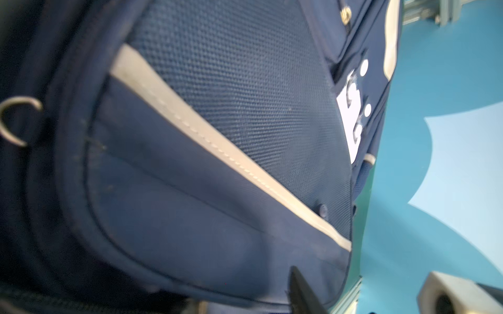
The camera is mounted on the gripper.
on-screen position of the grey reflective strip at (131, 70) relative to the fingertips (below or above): above
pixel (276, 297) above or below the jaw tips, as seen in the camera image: below
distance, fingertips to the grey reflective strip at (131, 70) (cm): 9.4
